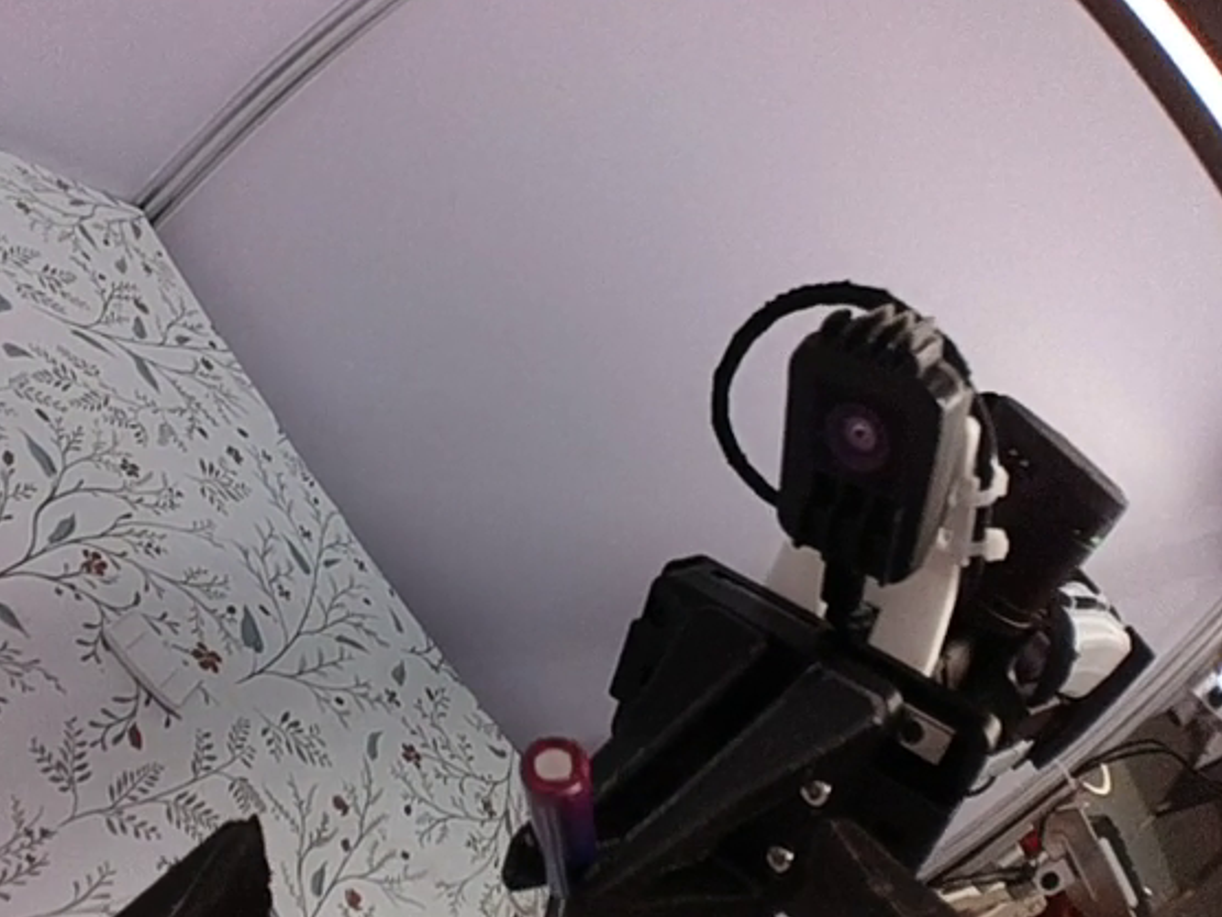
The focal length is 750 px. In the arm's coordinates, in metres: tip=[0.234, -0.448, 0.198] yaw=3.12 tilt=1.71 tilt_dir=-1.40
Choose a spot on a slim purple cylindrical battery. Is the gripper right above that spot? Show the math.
Slim purple cylindrical battery: pixel (552, 764)
Spot straight below the gripper: below the image
Offset right in the image: about -0.006 m
Offset up in the image: about 0.013 m
Image right, in the arm's axes = (cos(yaw), sin(yaw)) = (cos(3.12), sin(3.12)) = (-1.000, 0.022)
Image up, in the arm's axes = (-sin(yaw), cos(yaw)) = (-0.022, -1.000)
Move = offset right * image right + offset up * image up = -0.006 * (-1.000, 0.022) + 0.013 * (-0.022, -1.000) = (0.006, -0.013) m
Target = tip + move = (0.234, -0.448) + (0.006, -0.013) = (0.240, -0.461) m
Length of the move = sqrt(0.006^2 + (-0.013)^2) = 0.014 m
Lined up (within 0.02 m)? 0.014 < 0.02, so yes
